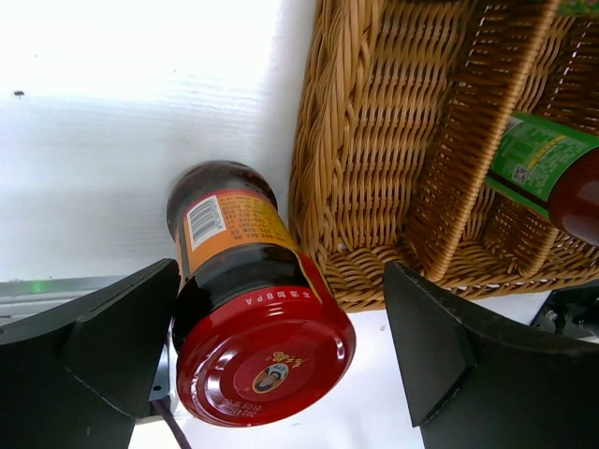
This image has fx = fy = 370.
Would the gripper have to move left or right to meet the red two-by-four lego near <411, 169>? not visible
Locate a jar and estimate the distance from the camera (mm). <245, 281>, 123 mm
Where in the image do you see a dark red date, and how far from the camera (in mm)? not found
